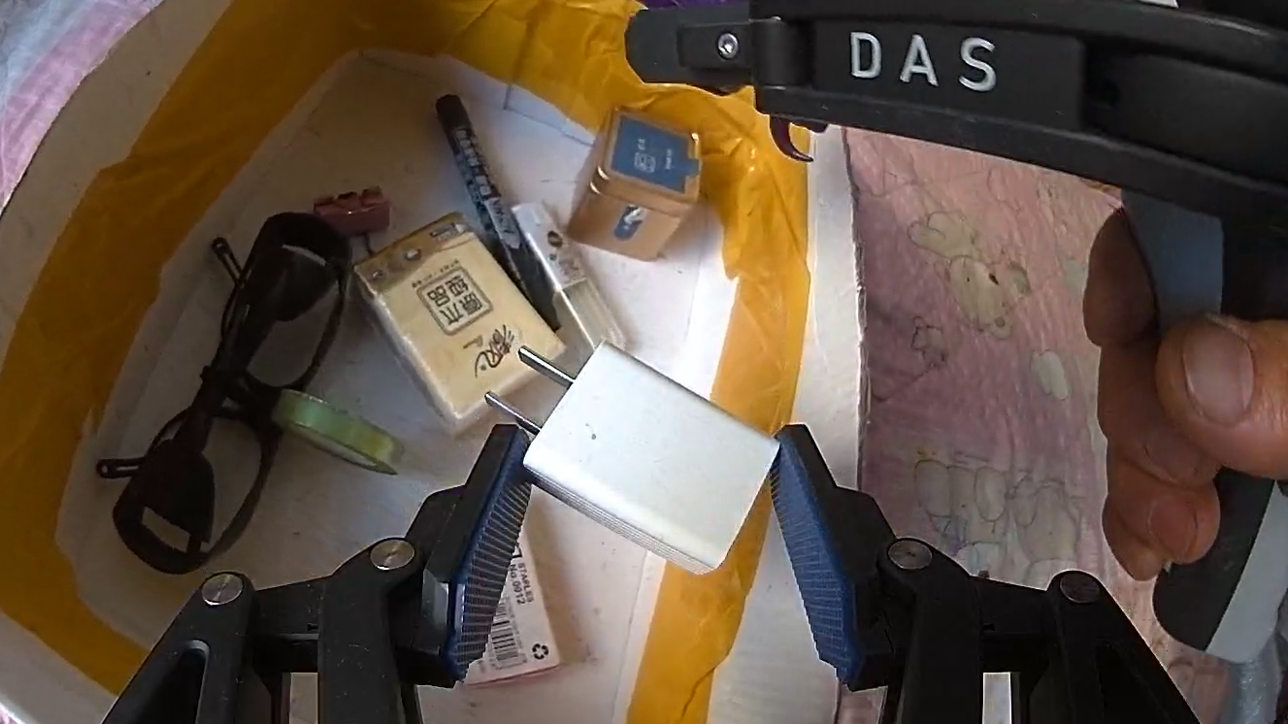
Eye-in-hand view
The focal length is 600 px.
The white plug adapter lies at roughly 10.7 cm from the camera.
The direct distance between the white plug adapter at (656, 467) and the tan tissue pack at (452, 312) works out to 13.4 cm.
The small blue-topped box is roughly 4.9 cm across.
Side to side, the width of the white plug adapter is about 4.2 cm.
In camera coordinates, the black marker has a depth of 26.3 cm.
